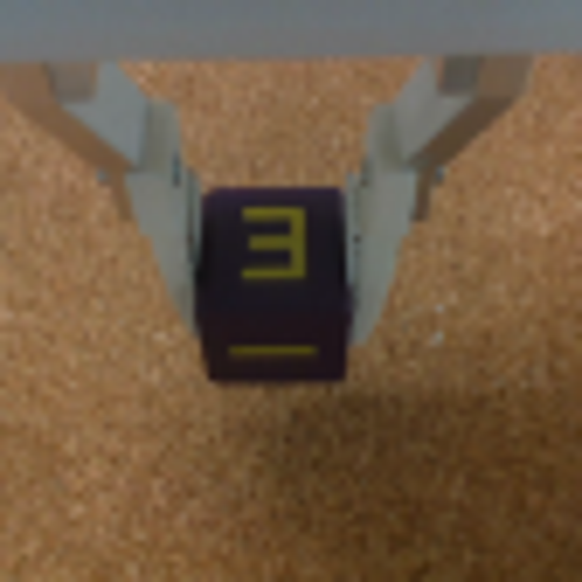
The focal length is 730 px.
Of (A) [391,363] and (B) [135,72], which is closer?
(A) [391,363]

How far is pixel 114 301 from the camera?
27.5 centimetres

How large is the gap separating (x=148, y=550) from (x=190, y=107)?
201mm

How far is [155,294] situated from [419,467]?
116mm

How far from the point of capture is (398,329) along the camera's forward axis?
0.863 feet

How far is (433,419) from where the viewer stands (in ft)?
0.793

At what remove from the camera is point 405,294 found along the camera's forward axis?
0.892ft

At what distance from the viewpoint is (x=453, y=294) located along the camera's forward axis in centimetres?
27.1

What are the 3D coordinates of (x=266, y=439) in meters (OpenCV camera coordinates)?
(-0.010, 0.049, 0.239)

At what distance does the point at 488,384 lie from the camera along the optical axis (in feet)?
0.816

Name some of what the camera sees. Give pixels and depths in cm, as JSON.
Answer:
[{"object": "brown cork table", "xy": [142, 453], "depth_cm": 23.8}, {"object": "purple block", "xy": [280, 280], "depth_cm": 17.5}]

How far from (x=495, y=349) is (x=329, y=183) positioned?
10.0 centimetres

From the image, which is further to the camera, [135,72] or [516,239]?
[135,72]

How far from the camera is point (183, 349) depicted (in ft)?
0.856

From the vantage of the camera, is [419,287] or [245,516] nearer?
[245,516]

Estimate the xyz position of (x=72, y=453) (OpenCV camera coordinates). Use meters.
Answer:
(-0.073, 0.053, 0.239)

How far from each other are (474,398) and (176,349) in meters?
0.105

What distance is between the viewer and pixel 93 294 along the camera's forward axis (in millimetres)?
278
